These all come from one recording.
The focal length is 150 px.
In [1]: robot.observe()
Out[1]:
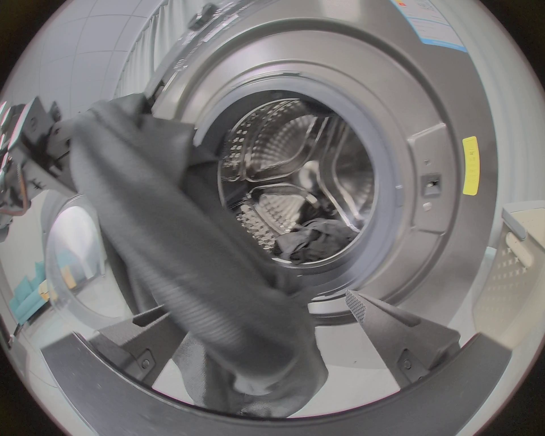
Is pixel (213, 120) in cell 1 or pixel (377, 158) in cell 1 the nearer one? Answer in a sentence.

That's pixel (377, 158) in cell 1.

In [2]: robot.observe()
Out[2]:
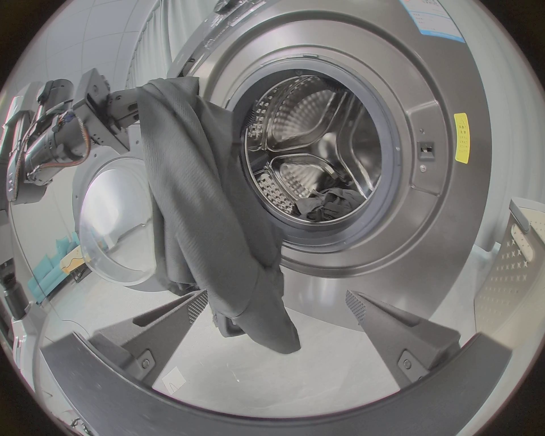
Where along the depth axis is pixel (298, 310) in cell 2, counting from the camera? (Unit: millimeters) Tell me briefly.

445 mm from the camera.

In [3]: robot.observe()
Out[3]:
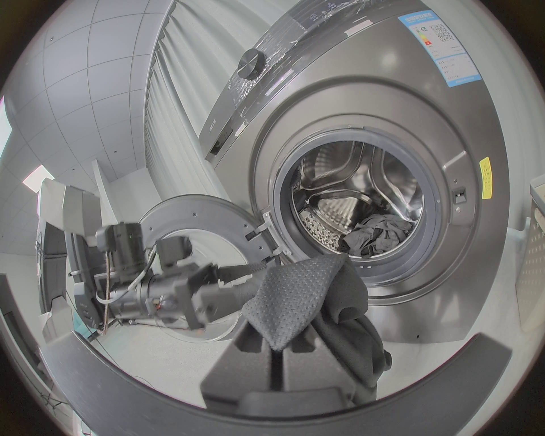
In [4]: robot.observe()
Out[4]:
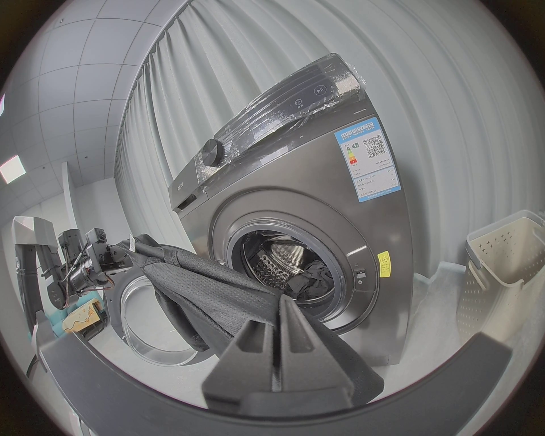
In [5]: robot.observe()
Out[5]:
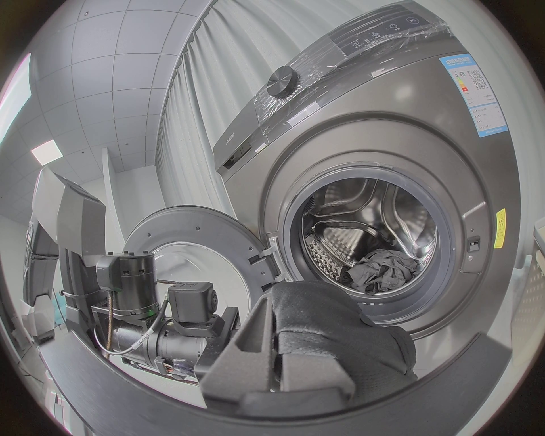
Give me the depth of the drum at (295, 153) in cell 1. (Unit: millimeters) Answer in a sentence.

That's 427 mm.

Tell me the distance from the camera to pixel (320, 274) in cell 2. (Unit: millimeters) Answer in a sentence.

It's about 302 mm away.

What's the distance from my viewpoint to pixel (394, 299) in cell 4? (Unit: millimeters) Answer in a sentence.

The depth is 224 mm.

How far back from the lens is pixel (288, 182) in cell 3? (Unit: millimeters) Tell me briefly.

Looks like 322 mm.

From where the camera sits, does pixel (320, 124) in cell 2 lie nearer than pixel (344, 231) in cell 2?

No

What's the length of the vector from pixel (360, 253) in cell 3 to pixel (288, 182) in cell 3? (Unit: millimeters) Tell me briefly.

264 mm

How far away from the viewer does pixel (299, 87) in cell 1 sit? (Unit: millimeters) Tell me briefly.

Roughly 118 mm from the viewpoint.

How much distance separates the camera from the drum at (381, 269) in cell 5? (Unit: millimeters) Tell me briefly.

Around 321 mm.

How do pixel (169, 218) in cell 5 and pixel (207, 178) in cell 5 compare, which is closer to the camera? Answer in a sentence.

Pixel (169, 218) in cell 5 is closer to the camera.

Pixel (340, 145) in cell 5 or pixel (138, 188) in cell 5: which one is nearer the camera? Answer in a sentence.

It looks like pixel (340, 145) in cell 5 is nearer.

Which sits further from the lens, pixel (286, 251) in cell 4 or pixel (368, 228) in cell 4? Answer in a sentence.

I think pixel (286, 251) in cell 4.

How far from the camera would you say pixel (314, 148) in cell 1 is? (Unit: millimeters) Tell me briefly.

Around 392 mm.

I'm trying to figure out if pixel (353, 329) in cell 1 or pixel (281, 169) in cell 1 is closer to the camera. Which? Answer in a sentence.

The closer one is pixel (353, 329) in cell 1.

